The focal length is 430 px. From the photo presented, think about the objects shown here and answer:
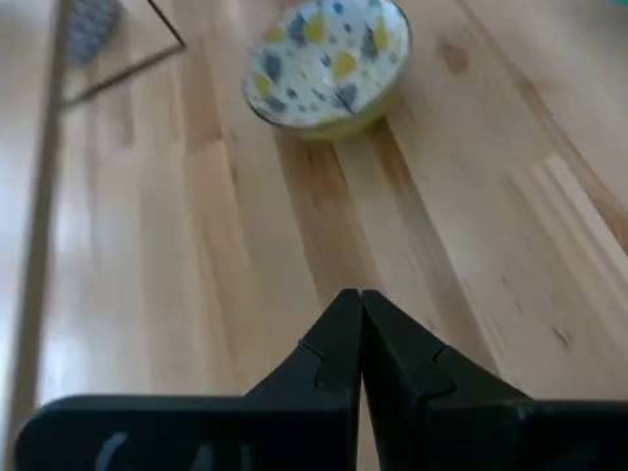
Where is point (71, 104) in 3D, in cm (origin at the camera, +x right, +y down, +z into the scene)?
(-27.0, -14.6, 47.7)

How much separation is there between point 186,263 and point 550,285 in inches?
9.92

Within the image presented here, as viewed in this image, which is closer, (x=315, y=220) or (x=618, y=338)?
(x=618, y=338)

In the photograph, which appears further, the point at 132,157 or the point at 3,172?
the point at 132,157

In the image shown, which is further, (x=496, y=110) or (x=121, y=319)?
(x=121, y=319)

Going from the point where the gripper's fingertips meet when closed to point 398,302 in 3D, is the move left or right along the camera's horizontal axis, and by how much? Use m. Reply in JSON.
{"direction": "right", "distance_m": 0.039}

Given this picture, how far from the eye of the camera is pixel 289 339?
0.277m

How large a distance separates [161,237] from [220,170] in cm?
7.3

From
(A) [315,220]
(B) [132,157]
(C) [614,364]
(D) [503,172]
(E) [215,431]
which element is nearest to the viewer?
(E) [215,431]

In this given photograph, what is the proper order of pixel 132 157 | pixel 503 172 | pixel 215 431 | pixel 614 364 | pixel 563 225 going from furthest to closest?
1. pixel 132 157
2. pixel 503 172
3. pixel 563 225
4. pixel 614 364
5. pixel 215 431

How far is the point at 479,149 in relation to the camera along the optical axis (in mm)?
278

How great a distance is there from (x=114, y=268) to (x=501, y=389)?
354mm

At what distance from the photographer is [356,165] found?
1.014 feet

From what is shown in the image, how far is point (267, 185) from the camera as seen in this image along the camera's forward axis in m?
0.333

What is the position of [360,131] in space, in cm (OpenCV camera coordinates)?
(3.5, -7.8, 31.9)

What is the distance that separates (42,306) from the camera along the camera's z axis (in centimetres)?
17.6

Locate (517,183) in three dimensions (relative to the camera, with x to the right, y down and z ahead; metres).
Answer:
(0.127, -0.032, 0.261)

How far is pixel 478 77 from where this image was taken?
30.0 cm

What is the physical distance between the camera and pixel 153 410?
0.034 metres

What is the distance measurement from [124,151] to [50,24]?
6.56 inches

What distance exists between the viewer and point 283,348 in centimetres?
27.6

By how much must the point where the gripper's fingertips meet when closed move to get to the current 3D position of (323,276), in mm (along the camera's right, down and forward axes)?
(-7, 8, 177)

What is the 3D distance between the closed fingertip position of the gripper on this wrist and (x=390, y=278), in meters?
0.163

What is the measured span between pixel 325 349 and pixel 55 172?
7.83 inches

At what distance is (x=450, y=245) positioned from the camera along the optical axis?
0.857 ft

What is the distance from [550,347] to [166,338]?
25.2cm

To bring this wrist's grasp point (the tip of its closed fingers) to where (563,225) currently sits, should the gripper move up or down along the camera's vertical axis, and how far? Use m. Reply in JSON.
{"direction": "up", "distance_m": 0.026}
